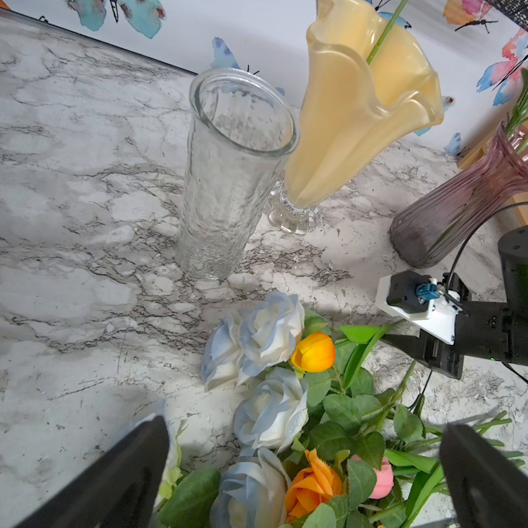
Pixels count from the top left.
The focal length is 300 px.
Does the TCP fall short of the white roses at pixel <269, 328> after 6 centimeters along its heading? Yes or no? Yes
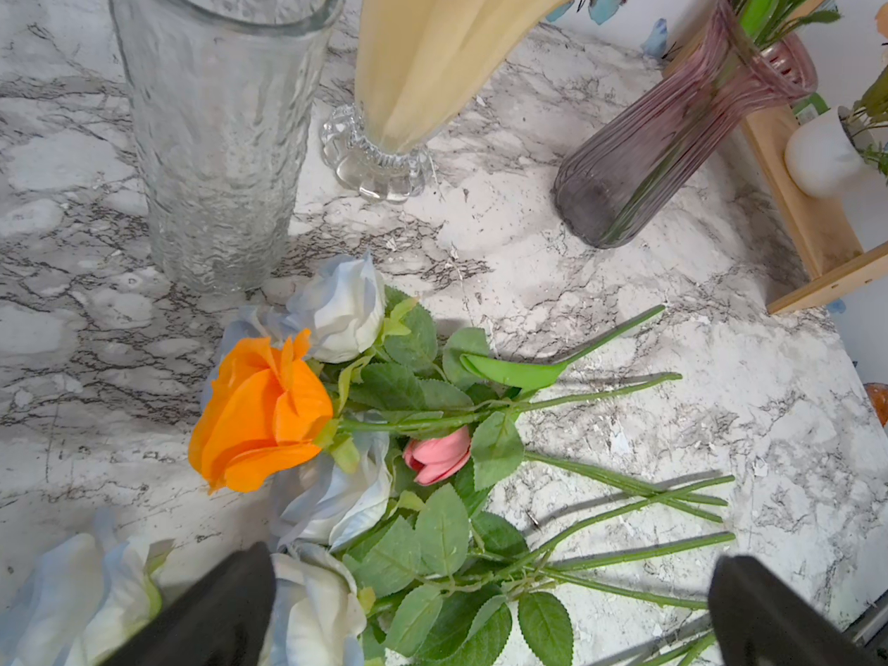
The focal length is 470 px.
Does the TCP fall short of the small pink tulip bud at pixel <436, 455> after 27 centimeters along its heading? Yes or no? No
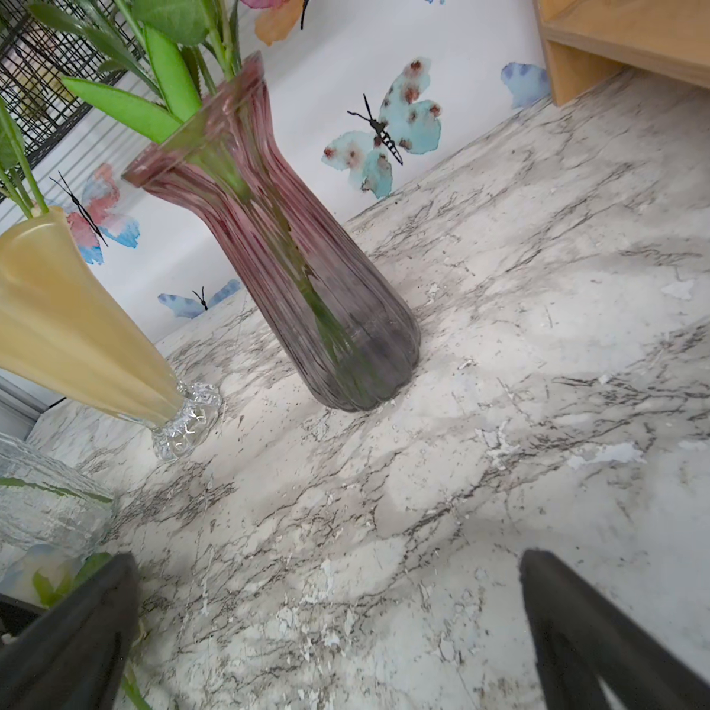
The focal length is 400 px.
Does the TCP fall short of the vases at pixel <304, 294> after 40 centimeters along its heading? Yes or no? No
